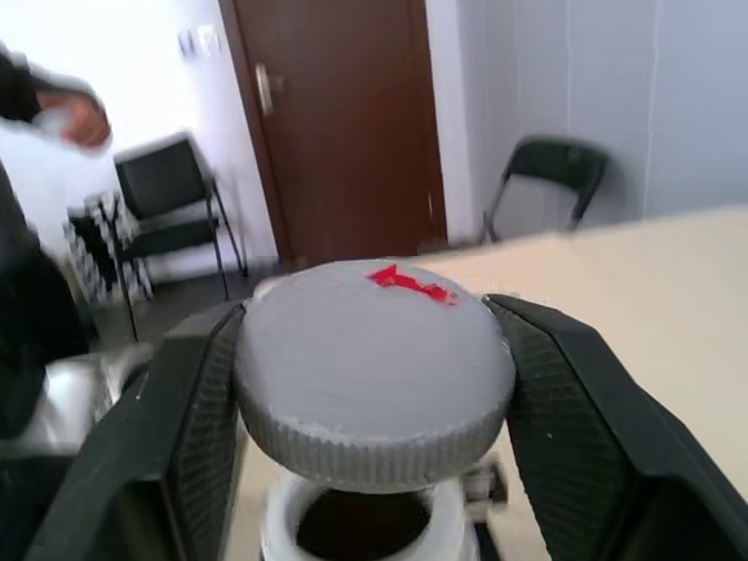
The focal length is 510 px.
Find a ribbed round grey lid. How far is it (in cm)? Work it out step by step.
Pixel: (376, 372)
Edges: (237, 376), (513, 376)
Apparent span = 513 − 237 = 276 px
Physical span ≈ 4.5 cm
Depth = focal length × physical span / apparent span = 510 × 4.5 / 276 = 8.3 cm
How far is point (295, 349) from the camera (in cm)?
8.7
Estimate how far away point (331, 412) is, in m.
0.075
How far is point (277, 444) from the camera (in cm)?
7.8
